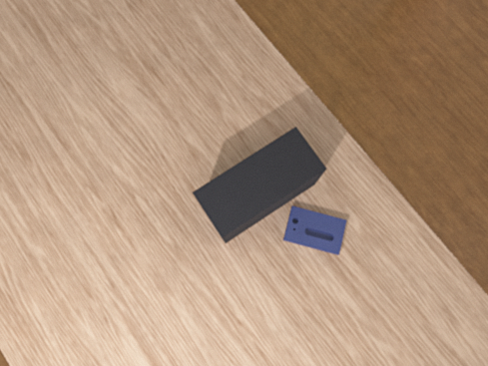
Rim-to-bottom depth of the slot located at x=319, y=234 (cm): 1.1
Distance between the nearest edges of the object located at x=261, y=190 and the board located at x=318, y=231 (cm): 1.1
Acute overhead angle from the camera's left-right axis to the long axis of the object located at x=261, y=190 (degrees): 33
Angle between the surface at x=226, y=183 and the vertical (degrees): 90
